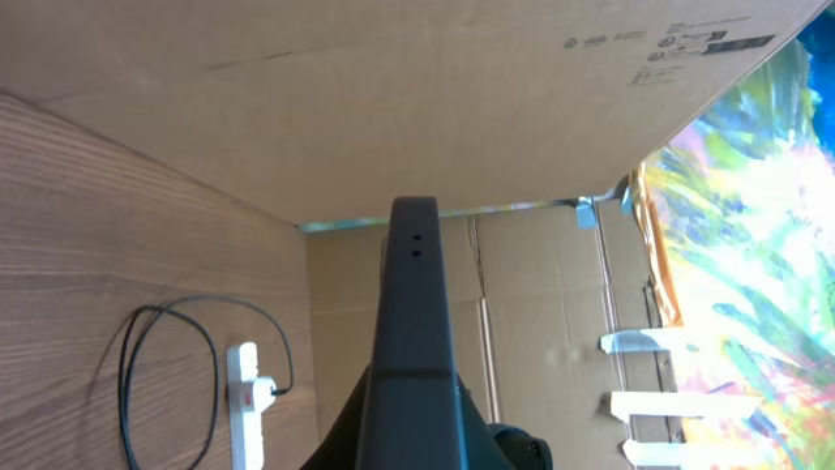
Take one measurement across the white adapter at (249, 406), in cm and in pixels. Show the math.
True size ≈ 6.0 cm
Edge pixels: (230, 407), (269, 405)
Size in pixels = √((269 - 230)² + (407 - 405)²) = 39 px
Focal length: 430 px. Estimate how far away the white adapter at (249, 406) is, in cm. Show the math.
Distance = focal length · true size / size in pixels = 430 · 6.0 / 39 = 66.2 cm
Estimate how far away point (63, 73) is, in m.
0.360
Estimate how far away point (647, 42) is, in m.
0.417
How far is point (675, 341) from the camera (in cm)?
98.2
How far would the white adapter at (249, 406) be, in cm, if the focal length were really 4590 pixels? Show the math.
Distance = focal length · true size / size in pixels = 4590 · 6.0 / 39 = 706.2 cm
